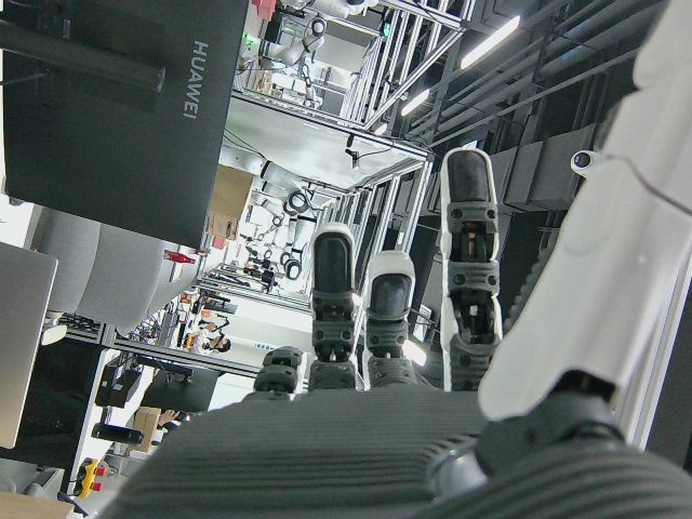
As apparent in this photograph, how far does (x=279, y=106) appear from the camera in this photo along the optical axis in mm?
2168

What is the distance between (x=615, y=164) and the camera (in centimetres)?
9.3

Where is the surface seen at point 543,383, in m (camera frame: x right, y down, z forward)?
(0.037, 0.023, 0.095)

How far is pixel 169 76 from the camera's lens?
720 mm

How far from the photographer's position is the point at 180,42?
0.703 meters

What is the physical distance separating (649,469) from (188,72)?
76.0 cm

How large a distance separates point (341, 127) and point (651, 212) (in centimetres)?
220.2

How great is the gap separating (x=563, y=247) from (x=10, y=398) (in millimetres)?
953

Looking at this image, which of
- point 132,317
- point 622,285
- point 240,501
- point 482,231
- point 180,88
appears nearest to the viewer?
point 622,285

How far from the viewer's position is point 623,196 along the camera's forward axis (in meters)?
0.091

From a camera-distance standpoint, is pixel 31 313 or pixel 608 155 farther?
pixel 31 313

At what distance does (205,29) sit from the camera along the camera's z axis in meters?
0.696

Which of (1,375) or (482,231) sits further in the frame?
(1,375)

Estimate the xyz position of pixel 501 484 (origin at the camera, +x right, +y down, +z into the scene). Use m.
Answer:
(0.024, 0.035, 0.078)

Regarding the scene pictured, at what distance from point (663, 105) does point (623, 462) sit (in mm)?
63

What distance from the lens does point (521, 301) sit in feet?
0.374

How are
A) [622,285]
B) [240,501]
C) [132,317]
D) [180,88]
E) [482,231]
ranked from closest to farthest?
[622,285] → [240,501] → [482,231] → [180,88] → [132,317]

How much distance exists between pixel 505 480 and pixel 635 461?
0.020m

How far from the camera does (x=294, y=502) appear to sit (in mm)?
111

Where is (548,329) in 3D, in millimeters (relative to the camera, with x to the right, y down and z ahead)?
(39, 13, 97)

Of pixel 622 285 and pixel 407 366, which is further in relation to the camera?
pixel 407 366

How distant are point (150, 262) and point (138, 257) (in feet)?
0.156

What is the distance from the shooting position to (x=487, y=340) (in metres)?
0.177
